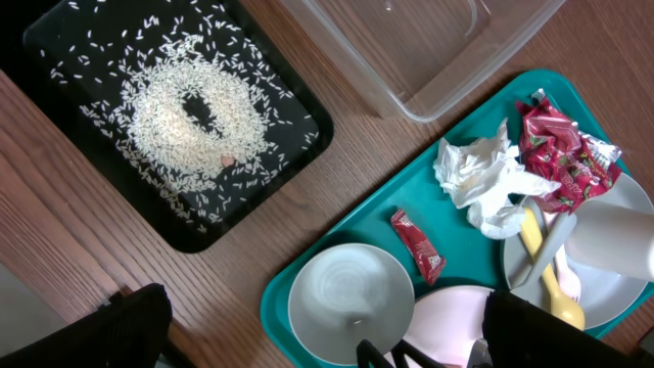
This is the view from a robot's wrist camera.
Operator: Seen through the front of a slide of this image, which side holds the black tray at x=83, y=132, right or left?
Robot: left
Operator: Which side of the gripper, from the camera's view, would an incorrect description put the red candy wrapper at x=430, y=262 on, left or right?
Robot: left
